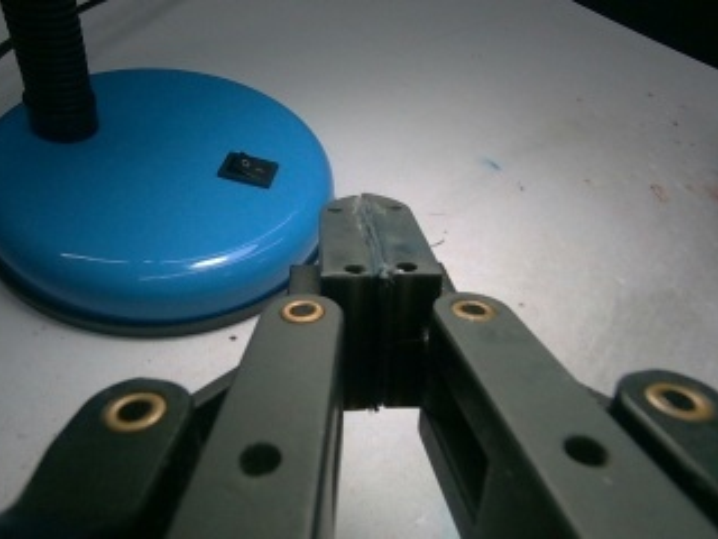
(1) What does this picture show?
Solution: A dark grey robot gripper with its jaws closed points over a pale surface, next to a round blue base with a black switch and a ribbed black stem.
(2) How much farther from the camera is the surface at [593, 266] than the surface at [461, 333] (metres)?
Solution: Around 0.169 m deeper.
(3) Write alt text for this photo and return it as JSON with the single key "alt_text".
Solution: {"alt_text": "Closed dark grey gripper above a pale tabletop, beside a glossy round blue base with a black switch and a ribbed black stem"}
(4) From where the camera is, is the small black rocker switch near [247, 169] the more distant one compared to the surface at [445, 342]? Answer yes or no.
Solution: yes
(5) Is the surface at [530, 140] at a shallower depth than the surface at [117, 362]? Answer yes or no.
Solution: no
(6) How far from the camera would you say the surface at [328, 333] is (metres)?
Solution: Approximately 0.072 m.
